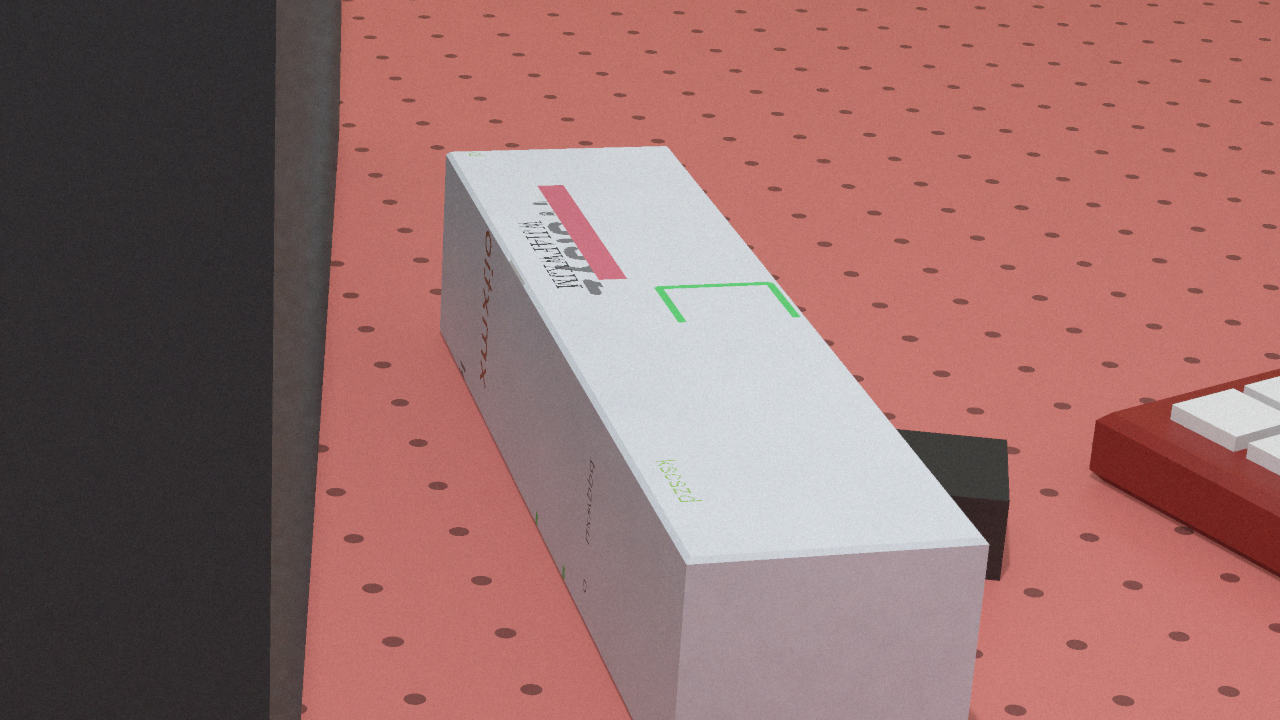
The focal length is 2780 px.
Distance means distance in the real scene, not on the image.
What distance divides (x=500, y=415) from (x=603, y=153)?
0.070 m

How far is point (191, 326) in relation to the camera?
267 mm

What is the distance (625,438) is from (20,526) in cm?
16.7

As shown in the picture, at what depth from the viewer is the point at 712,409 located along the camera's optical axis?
44.2 cm

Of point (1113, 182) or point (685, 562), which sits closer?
point (685, 562)

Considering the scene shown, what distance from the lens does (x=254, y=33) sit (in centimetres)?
25.6

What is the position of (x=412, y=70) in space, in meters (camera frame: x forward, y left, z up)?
(0.731, 0.060, 0.076)

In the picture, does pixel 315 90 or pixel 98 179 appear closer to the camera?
pixel 98 179

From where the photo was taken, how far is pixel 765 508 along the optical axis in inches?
16.16

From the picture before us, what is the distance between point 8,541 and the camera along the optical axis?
0.899 ft

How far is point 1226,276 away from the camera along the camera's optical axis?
0.625 metres

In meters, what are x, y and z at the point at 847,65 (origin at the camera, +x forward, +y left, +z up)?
(0.759, -0.057, 0.080)

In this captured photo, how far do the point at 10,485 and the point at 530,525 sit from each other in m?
0.222

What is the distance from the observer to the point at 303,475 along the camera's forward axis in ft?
1.321

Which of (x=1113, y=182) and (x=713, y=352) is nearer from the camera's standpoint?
(x=713, y=352)

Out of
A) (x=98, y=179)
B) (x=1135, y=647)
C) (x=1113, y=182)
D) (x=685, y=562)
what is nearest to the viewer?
(x=98, y=179)

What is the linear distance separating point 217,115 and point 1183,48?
573 mm

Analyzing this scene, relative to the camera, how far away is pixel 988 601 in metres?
0.472

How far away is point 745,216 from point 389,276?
93 millimetres

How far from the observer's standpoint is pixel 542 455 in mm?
480

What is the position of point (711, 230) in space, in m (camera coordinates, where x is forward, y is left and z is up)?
(0.518, -0.013, 0.024)

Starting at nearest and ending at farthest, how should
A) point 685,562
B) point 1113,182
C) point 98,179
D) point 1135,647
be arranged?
1. point 98,179
2. point 685,562
3. point 1135,647
4. point 1113,182

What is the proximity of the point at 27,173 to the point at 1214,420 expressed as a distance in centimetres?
29.7
